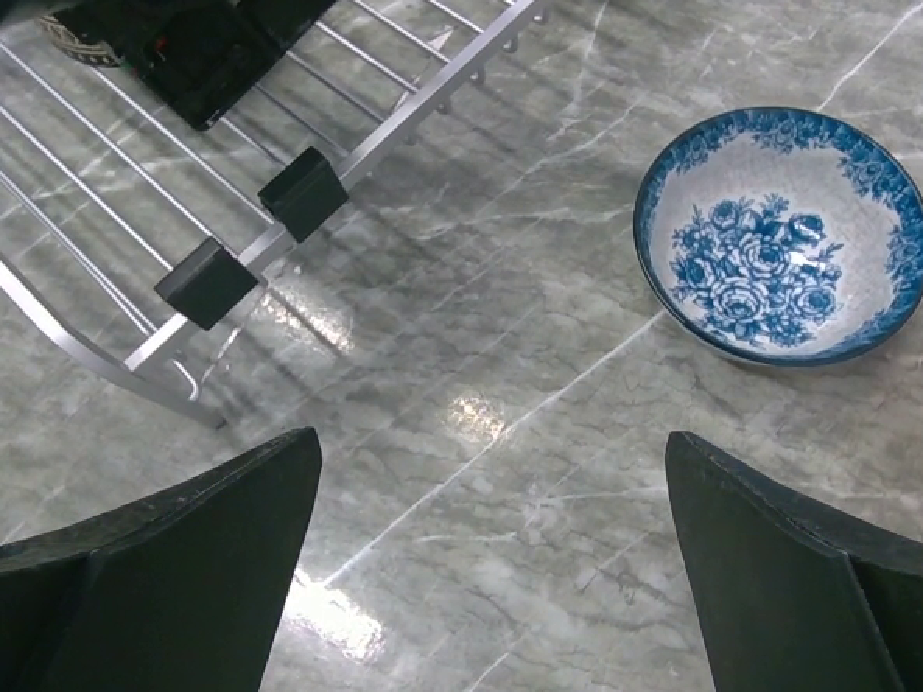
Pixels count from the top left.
the white-and-blue bowl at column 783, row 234 separation from fingertips ... 21.7cm.
sideways alignment to the dish rack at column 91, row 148 ... 24.5cm left.
